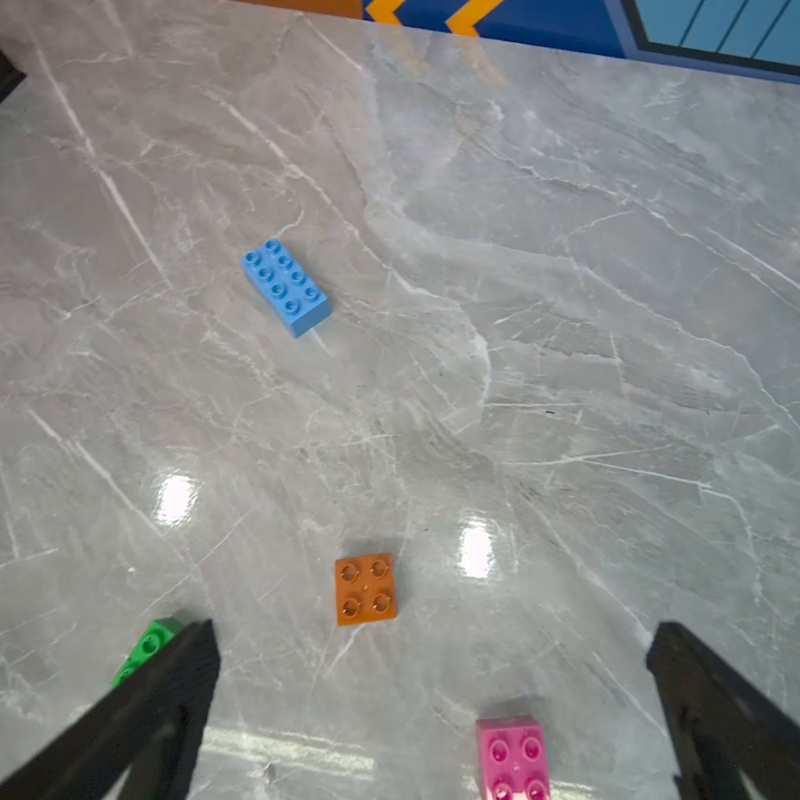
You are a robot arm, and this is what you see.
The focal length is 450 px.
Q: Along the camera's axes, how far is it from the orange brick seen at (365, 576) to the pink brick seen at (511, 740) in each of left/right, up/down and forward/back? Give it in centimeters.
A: right 8, down 7, back 2
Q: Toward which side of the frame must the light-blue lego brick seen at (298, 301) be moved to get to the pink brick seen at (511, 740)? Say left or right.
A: right
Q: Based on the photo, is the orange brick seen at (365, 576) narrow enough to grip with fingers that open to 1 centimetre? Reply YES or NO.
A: NO
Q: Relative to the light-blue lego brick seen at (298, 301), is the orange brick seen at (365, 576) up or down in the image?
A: down
